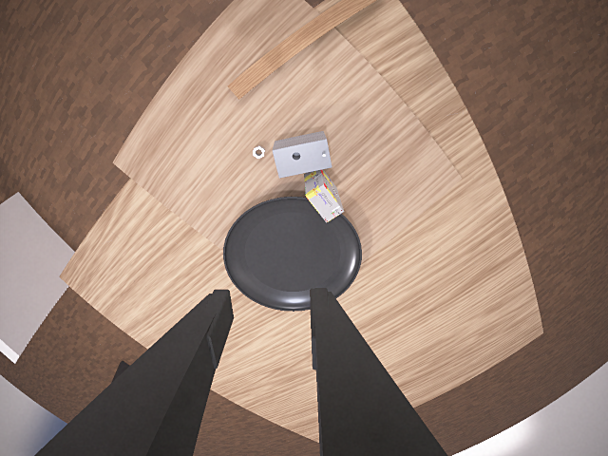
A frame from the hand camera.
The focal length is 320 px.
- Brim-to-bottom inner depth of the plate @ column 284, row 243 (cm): 1.7 cm
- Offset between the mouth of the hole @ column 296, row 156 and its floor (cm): 1.4 cm
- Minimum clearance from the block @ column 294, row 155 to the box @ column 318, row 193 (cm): 0.8 cm
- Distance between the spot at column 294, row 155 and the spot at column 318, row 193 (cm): 6.6 cm
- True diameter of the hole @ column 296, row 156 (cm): 1.1 cm
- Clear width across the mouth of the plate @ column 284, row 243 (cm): 22.8 cm
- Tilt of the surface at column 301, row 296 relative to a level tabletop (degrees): 19 deg
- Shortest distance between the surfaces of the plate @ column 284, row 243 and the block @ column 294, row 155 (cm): 4.2 cm
